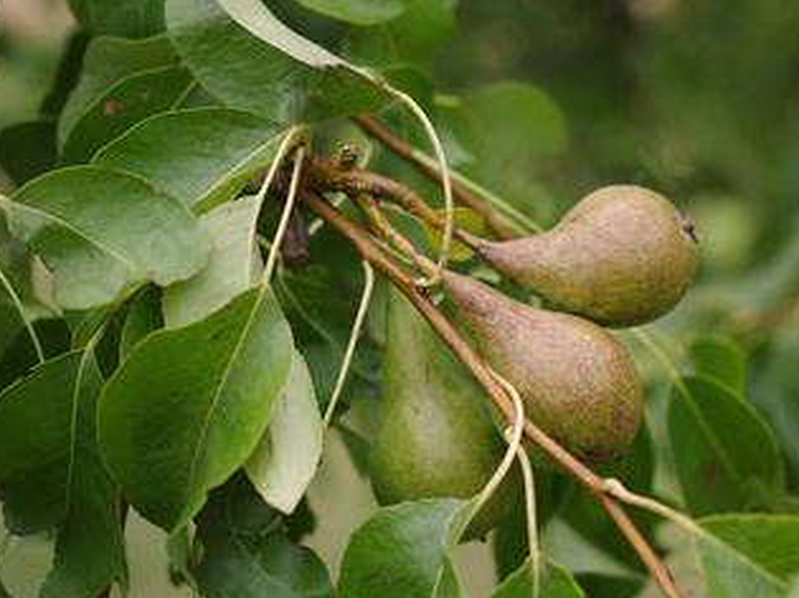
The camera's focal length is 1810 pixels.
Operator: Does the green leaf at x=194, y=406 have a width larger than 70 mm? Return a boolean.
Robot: false
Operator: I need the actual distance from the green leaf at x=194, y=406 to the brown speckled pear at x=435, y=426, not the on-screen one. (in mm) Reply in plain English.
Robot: About 62 mm, straight-line.
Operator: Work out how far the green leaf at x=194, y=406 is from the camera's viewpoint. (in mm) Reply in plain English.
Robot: Roughly 448 mm from the viewpoint.
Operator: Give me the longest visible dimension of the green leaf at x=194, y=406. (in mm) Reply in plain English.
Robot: I make the green leaf at x=194, y=406 about 62 mm.
